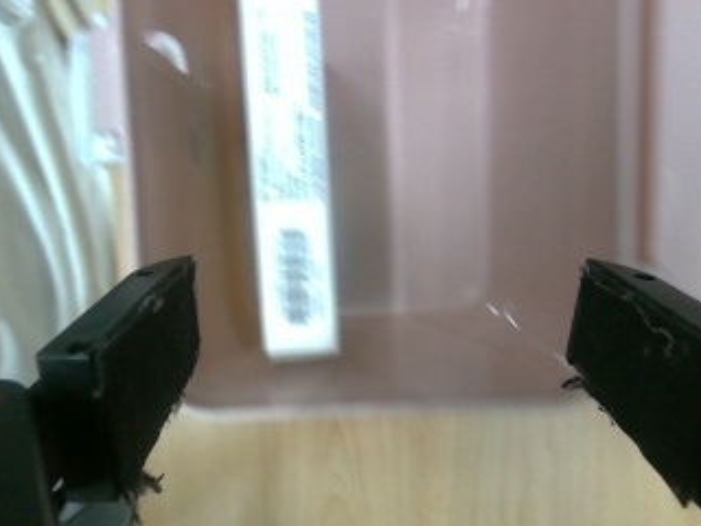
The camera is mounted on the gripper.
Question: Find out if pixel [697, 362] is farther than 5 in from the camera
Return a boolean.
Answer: False

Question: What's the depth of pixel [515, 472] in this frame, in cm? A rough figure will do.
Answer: 29 cm.

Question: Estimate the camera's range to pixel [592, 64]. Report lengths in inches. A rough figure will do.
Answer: 10 in.

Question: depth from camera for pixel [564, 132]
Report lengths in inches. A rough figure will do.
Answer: 10 in.

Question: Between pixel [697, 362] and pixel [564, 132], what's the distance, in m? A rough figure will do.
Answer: 0.22 m.

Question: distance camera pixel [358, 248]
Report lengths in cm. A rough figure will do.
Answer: 27 cm.

